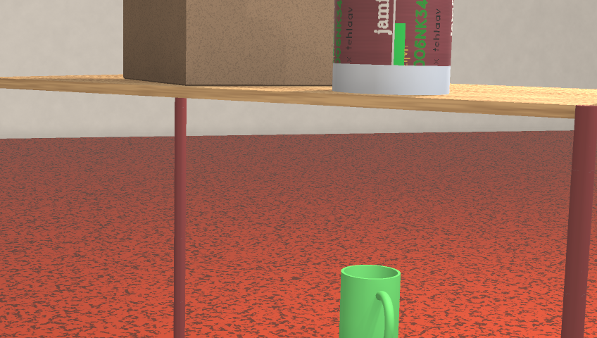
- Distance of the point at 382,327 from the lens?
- 96.6 centimetres
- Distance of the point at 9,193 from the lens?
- 201.9 centimetres
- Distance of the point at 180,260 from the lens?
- 77.9 centimetres
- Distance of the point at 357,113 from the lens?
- 369.4 centimetres
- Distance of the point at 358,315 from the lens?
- 96.5 centimetres
